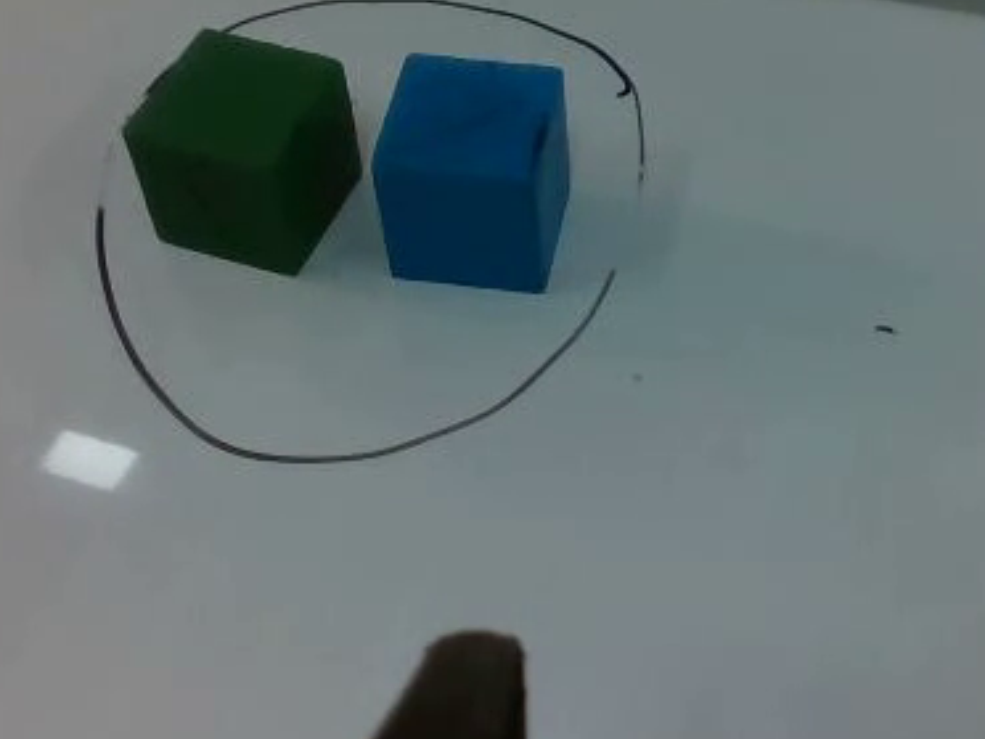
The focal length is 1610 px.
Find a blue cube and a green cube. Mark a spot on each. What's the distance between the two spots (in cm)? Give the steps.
Blue cube: pixel (469, 160), depth ≈ 45.8 cm
Green cube: pixel (239, 139), depth ≈ 46.8 cm
Difference across the image ≈ 6.8 cm
Depth difference = 46.8 − 45.8 = 1.0 cm
Total distance = √(difference across the image² + depth difference²) = √(6.8² + 1.0²) = 6.9 cm
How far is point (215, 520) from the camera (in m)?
0.440
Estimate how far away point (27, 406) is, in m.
0.469
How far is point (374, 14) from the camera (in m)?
0.582
